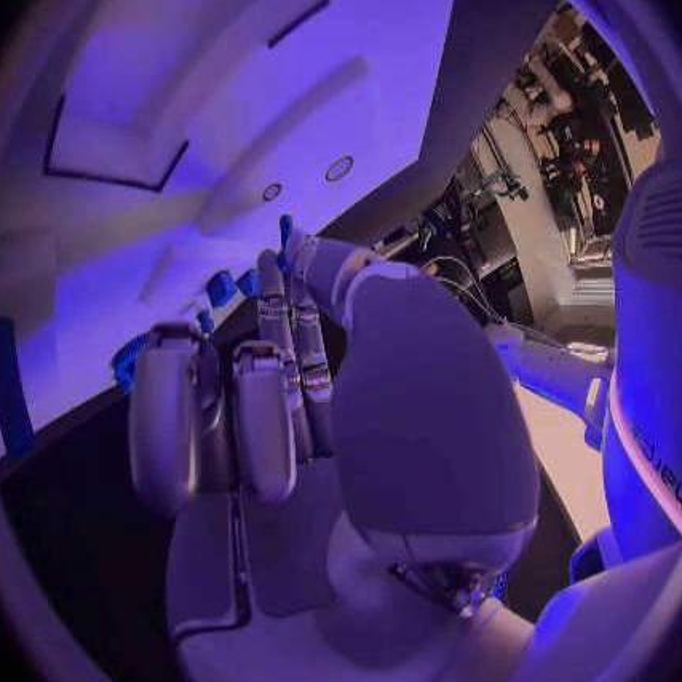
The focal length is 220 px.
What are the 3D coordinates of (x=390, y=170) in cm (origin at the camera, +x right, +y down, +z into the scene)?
(5.1, -14.3, 19.4)

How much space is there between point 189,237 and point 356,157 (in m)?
0.122

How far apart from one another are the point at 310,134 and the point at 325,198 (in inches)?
3.09

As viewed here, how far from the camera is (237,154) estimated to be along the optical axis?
78 mm

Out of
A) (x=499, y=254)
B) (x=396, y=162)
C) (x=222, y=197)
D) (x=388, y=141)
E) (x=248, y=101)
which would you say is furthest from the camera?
(x=499, y=254)

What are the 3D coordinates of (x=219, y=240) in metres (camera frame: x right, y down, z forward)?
(-0.082, -0.053, 0.125)

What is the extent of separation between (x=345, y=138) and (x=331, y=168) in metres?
0.024

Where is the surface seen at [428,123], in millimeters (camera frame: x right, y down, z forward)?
(76, -154, 142)

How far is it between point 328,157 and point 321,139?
0.019 m

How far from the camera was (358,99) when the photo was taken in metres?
0.084

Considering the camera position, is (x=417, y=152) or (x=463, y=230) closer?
(x=417, y=152)

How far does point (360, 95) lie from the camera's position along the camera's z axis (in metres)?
0.082

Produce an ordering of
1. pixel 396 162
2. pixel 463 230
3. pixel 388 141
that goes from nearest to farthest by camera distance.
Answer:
pixel 388 141 → pixel 396 162 → pixel 463 230

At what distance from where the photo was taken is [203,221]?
0.328ft

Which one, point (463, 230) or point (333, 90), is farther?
point (463, 230)

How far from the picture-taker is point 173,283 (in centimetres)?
12.5

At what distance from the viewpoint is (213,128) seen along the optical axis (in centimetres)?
5.9

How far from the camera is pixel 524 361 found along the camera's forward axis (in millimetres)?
375

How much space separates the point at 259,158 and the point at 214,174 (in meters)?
0.022

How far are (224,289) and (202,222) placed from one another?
61 millimetres

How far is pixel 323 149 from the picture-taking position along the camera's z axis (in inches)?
4.17

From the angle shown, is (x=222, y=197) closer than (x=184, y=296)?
Yes

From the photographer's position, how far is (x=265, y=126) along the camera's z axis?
2.92 inches
